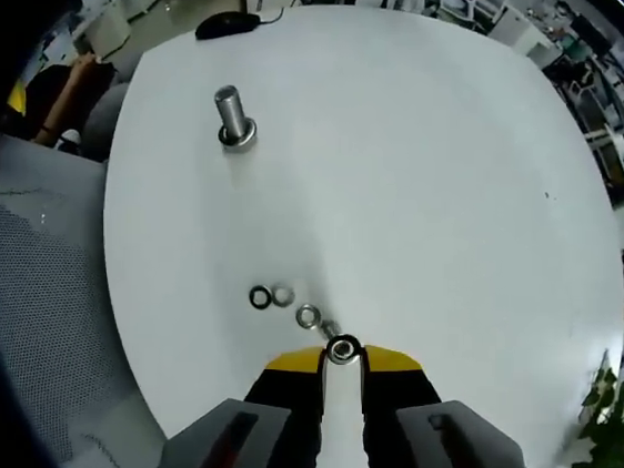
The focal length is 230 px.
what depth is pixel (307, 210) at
around 20.0 centimetres

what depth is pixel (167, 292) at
around 17.8 centimetres

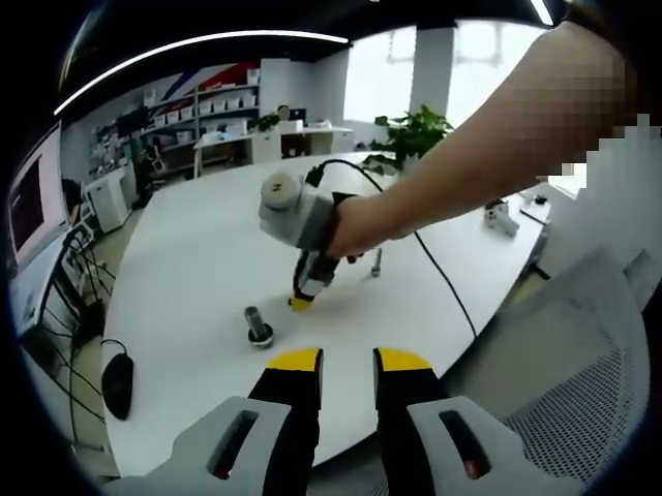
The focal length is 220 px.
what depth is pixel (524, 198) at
around 105.4 centimetres

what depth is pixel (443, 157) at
around 15.9 centimetres

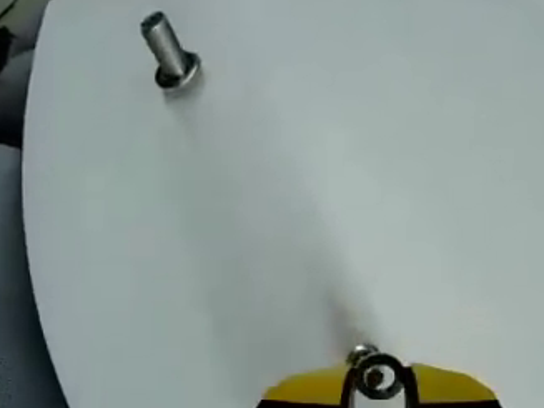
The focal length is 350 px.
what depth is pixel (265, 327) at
around 19.0 centimetres

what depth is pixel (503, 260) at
around 17.3 centimetres

